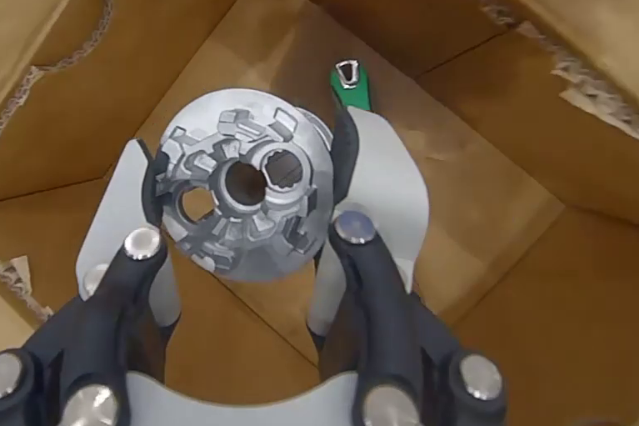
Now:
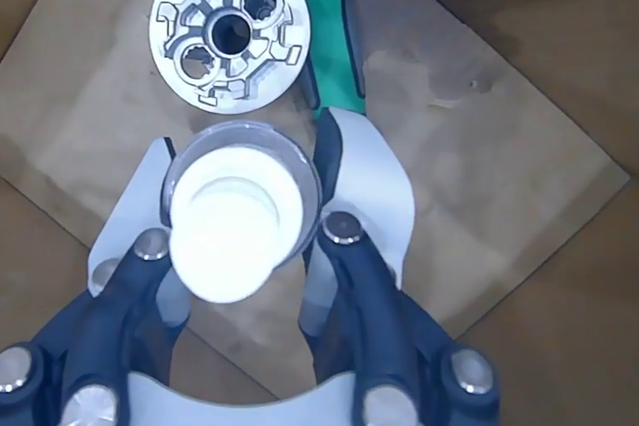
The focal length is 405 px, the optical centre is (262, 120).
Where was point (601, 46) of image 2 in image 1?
[512, 123]
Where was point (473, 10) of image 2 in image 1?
[449, 100]
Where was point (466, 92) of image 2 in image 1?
[451, 150]
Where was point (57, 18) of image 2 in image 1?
[184, 101]
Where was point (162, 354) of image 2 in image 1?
on the gripper
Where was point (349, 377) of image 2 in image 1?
on the gripper
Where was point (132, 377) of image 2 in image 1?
on the gripper
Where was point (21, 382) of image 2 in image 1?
on the gripper
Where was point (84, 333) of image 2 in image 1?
on the gripper
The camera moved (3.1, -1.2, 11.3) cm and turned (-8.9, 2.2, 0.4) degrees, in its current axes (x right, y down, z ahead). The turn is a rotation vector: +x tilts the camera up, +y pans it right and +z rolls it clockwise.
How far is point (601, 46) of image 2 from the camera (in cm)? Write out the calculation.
Same point in image 1: (512, 123)
Lens distortion: too large to triangulate
Estimated depth ≈ 11.9 cm
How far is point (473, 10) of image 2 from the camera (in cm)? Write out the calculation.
Same point in image 1: (449, 100)
Lens distortion: too large to triangulate
Estimated depth ≈ 16.6 cm
